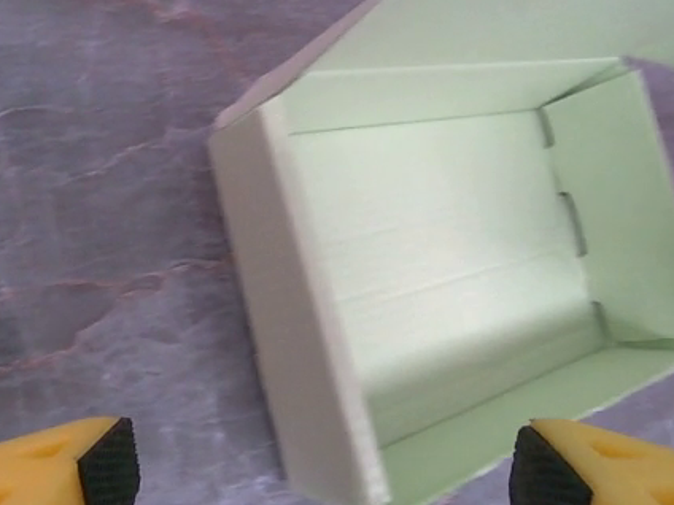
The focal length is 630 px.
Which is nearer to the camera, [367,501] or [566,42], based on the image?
[367,501]

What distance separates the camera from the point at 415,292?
20.5 centimetres

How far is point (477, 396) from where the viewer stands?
0.21 m

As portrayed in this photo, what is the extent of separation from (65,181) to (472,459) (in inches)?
5.11

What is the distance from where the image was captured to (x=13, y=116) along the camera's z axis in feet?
0.49

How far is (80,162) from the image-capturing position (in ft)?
0.52

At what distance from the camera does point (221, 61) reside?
7.21 inches

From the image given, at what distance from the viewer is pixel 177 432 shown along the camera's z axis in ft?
0.53

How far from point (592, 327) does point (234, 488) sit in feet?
0.51

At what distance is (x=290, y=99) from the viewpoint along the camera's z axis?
6.17 inches

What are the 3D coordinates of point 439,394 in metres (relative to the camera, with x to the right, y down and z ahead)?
(0.033, 0.045, 0.204)

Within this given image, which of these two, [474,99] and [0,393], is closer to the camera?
[0,393]

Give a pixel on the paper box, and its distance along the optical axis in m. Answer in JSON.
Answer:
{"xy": [452, 246], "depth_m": 0.216}

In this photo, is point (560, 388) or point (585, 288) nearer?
point (560, 388)

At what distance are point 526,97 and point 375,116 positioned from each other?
0.07 meters

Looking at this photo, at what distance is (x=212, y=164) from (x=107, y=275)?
0.04 m

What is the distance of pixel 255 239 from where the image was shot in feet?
0.52

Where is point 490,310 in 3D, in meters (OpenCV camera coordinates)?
(0.053, 0.020, 0.222)
